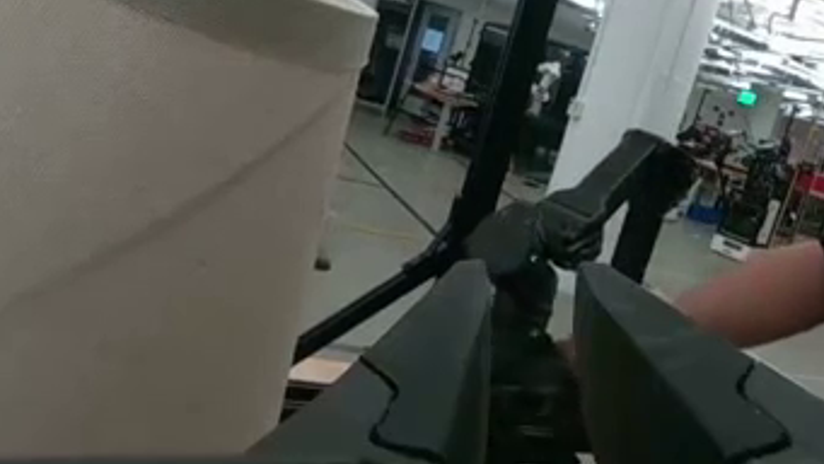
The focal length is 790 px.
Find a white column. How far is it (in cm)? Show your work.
Pixel: (665, 32)
Edge pixels: (599, 25), (701, 56)
Size in pixels = sqrt((701 - 599)^2 + (56 - 25)^2) = 107 px
Physical size ≈ 48.1 cm
Distance = focal length * physical size / size in pixels = 790 * 48.1 / 107 = 355.1 cm
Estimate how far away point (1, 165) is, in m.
0.15
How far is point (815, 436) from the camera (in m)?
0.06
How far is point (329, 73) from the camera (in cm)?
19.3
